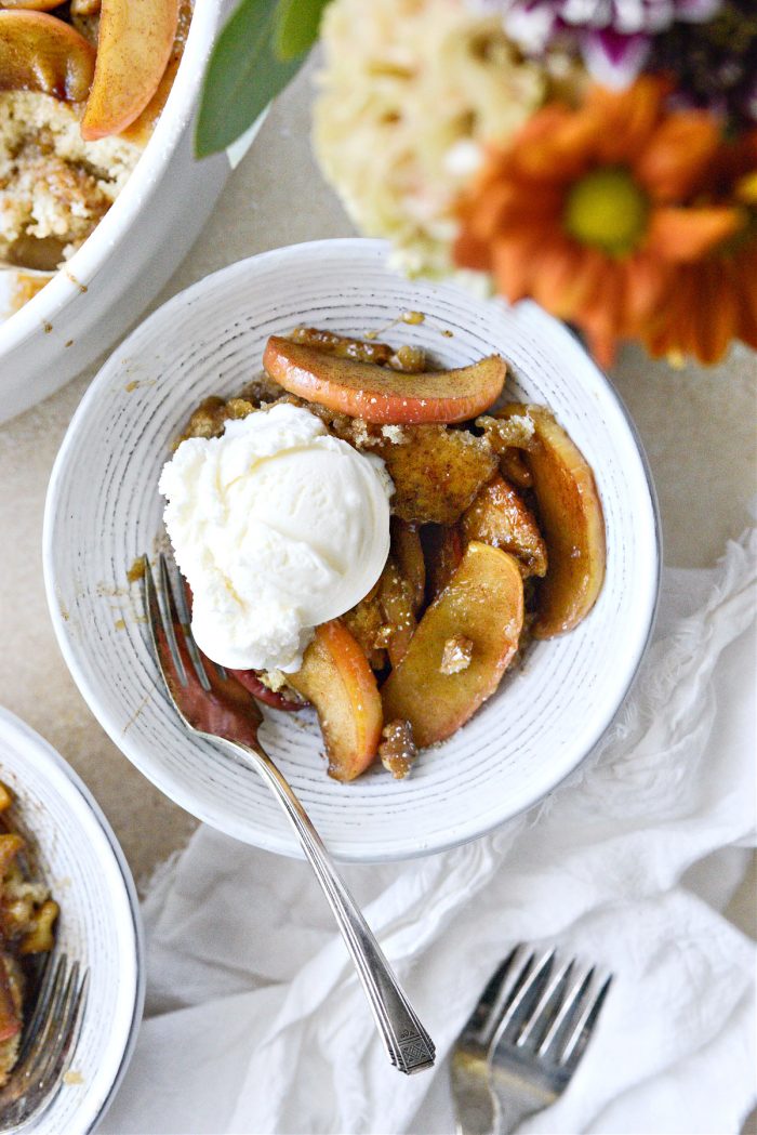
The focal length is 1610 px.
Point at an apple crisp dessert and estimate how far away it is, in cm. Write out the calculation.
Location: (442, 542)
Edge pixels: (419, 352), (439, 740)
Size in the image = sqrt((439 - 419)^2 + (740 - 352)^2) = 389 px
Actual size ≈ 11.4 cm
Distance = focal length * actual size / size in the image = 1610 * 11.4 / 389 = 47.2 cm
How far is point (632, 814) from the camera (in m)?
0.514
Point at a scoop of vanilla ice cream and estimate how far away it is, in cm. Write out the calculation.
Location: (275, 533)
Edge pixels: (248, 668), (297, 407)
Size in the image = sqrt((297 - 248)^2 + (668 - 407)^2) = 266 px
Actual size ≈ 7.5 cm
Distance = focal length * actual size / size in the image = 1610 * 7.5 / 266 = 45.4 cm
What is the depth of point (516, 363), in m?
0.466
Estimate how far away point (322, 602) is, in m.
0.460
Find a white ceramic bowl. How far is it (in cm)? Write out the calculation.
Location: (131, 526)
Edge pixels: (121, 348), (562, 775)
Size in the image = sqrt((562 - 121)^2 + (775 - 348)^2) = 614 px
Actual size ≈ 17.9 cm
Distance = focal length * actual size / size in the image = 1610 * 17.9 / 614 = 46.9 cm
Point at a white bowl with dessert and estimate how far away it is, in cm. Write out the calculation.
Location: (358, 549)
Edge pixels: (117, 353), (598, 739)
Size in the image = sqrt((598 - 117)^2 + (739 - 353)^2) = 617 px
Actual size ≈ 18.0 cm
Distance = focal length * actual size / size in the image = 1610 * 18.0 / 617 = 47.0 cm
